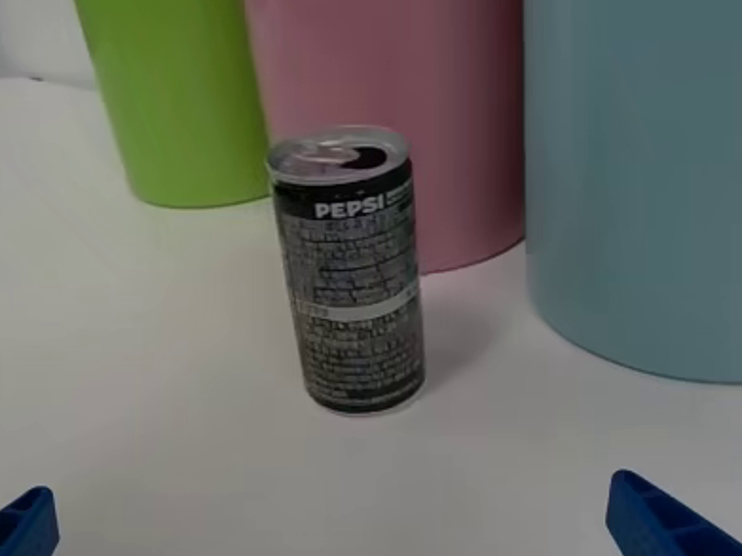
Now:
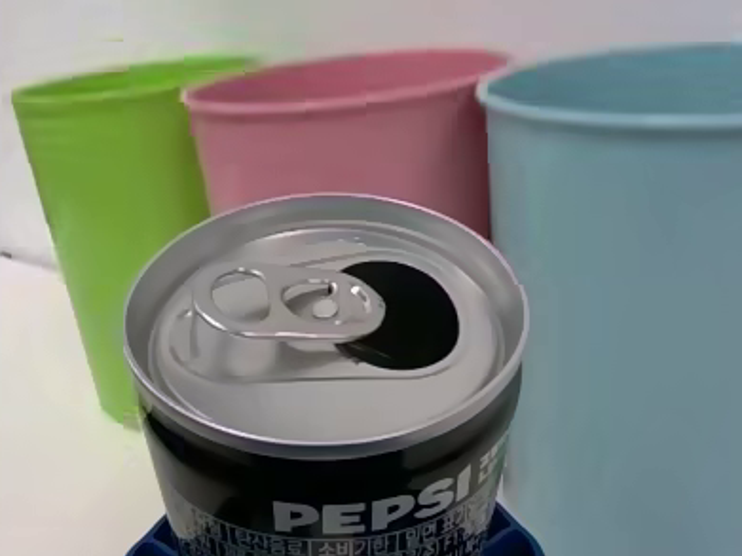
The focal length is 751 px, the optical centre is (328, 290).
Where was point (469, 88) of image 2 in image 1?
out of view
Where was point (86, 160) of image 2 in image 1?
out of view
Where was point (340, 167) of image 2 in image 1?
out of view
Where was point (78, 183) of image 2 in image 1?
out of view
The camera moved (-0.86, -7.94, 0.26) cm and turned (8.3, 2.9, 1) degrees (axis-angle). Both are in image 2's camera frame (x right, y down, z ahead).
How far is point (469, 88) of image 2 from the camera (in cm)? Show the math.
Match in image 1: out of view, so can't triangulate
Depth by eye ≈ 30.6 cm
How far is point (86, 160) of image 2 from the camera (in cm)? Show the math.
Match in image 1: out of view, so can't triangulate
Depth by eye ≈ 42.0 cm
